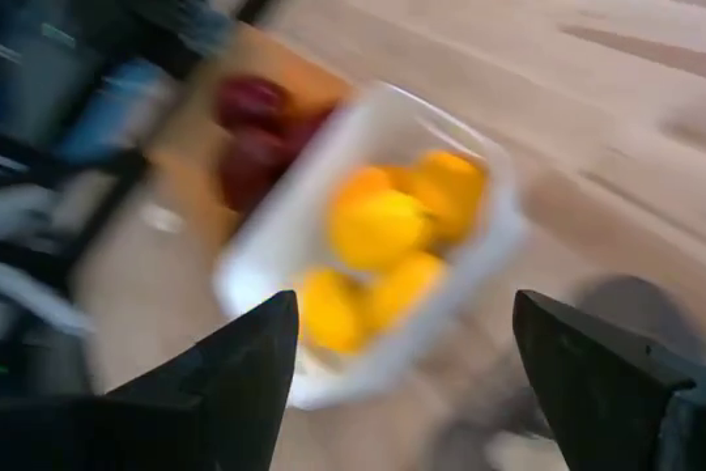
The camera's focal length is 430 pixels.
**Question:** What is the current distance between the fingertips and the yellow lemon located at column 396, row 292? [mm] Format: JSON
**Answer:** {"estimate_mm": 164}

